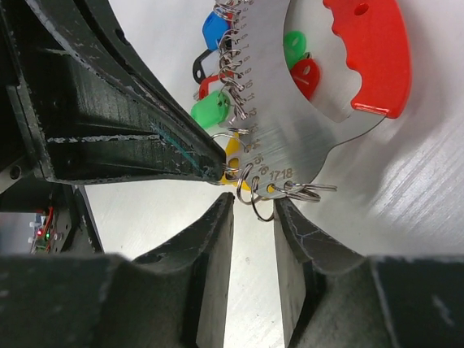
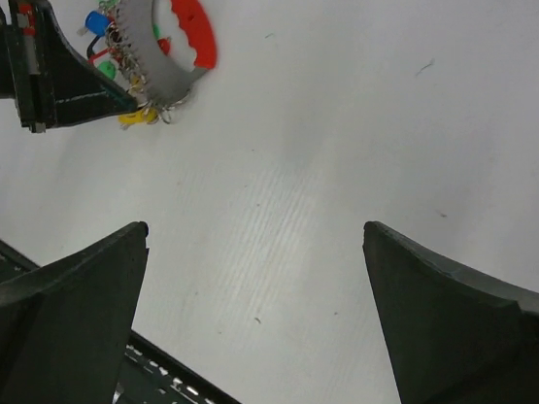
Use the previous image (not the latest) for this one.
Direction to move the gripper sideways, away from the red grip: left.
